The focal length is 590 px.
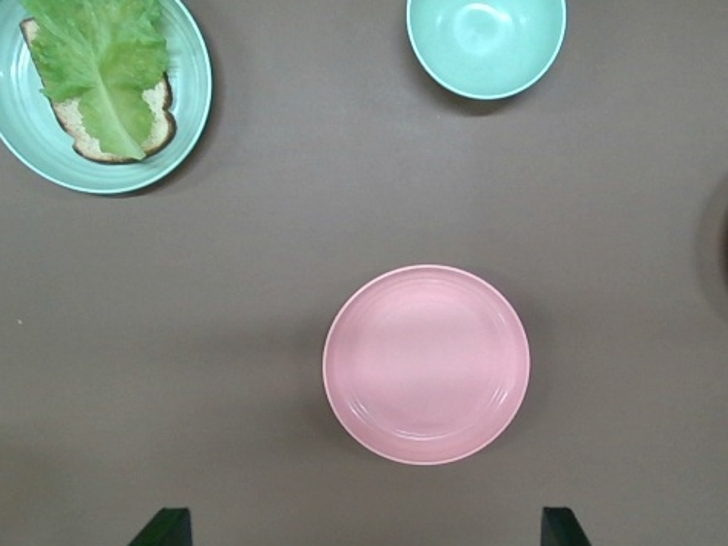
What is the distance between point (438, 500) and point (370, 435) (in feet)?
0.346

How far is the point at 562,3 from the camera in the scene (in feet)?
1.623

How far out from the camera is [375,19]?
21.61 inches

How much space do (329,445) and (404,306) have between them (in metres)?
0.162

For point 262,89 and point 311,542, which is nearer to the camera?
point 262,89

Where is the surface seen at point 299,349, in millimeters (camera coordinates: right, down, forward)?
(-63, 76, 587)

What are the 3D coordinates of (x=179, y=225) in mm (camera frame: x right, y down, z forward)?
(-173, -44, 575)

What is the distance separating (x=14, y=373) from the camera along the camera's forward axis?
594mm

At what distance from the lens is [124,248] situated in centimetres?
57.8

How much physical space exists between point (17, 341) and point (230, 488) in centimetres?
25.0

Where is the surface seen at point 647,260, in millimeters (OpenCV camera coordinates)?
(281, -12, 568)

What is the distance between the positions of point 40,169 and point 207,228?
5.94 inches

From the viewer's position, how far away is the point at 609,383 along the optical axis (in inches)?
22.94

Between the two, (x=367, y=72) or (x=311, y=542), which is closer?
(x=367, y=72)

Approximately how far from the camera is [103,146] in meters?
0.519

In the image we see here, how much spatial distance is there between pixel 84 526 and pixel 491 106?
583 millimetres

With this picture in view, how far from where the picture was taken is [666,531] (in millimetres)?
598

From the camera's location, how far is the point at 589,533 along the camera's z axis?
601mm

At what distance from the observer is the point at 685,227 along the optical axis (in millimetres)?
563

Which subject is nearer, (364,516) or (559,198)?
(559,198)
